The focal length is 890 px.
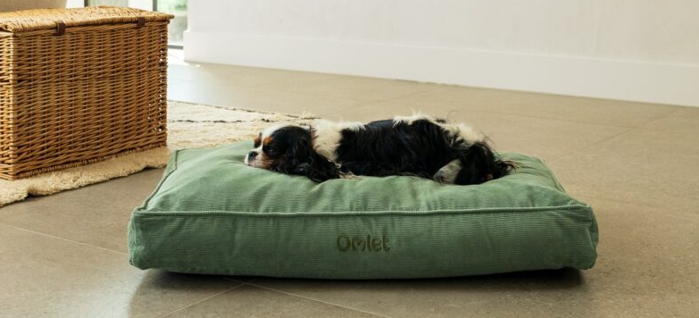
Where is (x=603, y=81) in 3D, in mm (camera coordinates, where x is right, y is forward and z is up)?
(1372, 4778, 416)

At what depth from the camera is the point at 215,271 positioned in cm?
194

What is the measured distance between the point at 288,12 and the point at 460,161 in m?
3.65

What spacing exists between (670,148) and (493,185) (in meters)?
1.71

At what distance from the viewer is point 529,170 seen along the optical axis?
7.82ft

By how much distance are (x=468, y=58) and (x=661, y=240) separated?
2.97m

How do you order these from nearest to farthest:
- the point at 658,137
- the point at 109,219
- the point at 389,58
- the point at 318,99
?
the point at 109,219
the point at 658,137
the point at 318,99
the point at 389,58

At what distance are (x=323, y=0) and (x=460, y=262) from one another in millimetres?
3908

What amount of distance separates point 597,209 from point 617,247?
1.24 ft

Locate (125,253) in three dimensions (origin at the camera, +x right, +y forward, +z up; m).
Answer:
(-0.54, 2.13, -0.23)

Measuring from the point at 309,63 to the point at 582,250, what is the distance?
390 centimetres

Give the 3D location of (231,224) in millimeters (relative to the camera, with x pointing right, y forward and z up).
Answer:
(-254, 1918, -141)

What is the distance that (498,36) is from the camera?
5075 millimetres

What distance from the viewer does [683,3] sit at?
455cm

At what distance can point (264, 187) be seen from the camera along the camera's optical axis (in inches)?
79.1

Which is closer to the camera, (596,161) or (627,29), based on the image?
(596,161)

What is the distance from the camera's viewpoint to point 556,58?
4.91m

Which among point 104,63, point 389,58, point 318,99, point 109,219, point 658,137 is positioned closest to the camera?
point 109,219

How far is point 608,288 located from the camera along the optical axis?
6.37 feet

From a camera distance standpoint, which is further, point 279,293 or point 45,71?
point 45,71

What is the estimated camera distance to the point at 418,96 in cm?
473

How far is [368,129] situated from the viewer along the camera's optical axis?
240cm
